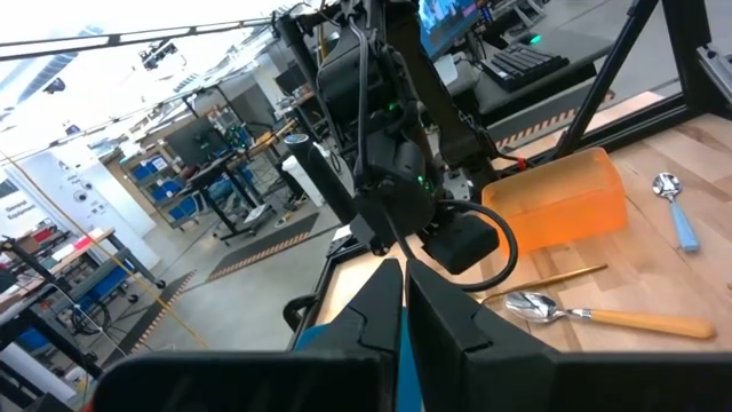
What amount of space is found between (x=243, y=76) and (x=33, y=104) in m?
2.432

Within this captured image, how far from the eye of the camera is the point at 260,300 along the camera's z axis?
290.8cm

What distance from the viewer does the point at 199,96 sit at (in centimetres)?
516.6

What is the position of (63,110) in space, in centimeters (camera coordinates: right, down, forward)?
(-378.2, -122.3, 453.2)

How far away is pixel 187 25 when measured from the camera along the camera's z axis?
13.045 feet

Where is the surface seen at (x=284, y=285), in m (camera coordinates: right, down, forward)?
(-0.663, 0.593, 2.888)

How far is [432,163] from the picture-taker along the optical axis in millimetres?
377

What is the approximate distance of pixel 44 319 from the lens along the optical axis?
2718 mm

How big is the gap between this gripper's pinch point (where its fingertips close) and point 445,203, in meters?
0.282

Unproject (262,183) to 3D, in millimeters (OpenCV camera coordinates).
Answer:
(-1487, -357, 5163)

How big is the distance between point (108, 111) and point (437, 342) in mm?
6010

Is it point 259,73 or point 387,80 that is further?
point 259,73

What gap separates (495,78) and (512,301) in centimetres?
84.3

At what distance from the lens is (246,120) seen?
5.272m

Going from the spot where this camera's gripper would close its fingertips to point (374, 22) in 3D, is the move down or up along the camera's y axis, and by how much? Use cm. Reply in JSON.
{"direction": "up", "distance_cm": 21.1}

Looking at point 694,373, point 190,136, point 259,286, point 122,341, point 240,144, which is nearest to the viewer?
point 694,373

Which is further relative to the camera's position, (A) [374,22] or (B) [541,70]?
(B) [541,70]

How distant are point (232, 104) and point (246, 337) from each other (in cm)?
369.0

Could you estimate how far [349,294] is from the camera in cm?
69.2

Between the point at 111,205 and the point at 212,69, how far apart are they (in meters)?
2.321

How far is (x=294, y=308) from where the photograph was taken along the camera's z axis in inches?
27.84

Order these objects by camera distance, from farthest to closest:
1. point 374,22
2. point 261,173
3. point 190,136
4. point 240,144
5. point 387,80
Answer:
point 261,173 → point 240,144 → point 190,136 → point 374,22 → point 387,80

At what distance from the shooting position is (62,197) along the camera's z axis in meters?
4.552

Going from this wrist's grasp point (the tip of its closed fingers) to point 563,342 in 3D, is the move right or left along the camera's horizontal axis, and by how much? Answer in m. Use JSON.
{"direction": "right", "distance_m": 0.197}

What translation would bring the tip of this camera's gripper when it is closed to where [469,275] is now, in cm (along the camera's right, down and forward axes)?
(14.3, 8.1, 45.5)

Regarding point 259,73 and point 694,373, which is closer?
point 694,373

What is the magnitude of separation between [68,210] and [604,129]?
569.6 cm
